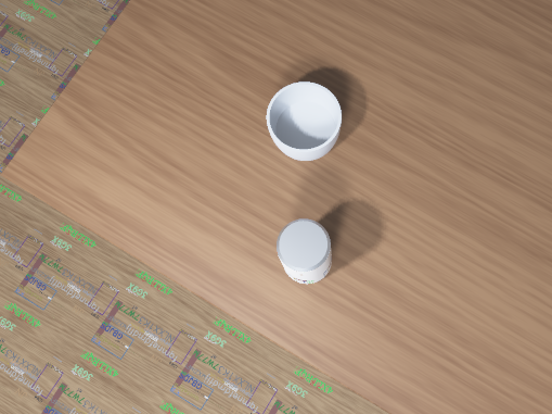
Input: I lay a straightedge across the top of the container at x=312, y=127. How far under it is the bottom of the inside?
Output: 5.1 cm
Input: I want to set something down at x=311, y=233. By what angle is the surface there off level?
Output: 0 deg
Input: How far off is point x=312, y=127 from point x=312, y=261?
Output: 25.6 cm
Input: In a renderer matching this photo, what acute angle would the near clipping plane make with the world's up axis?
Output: 73 deg
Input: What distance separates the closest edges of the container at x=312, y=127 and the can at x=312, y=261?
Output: 11.5 cm
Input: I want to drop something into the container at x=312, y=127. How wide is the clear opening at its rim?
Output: 10.4 cm
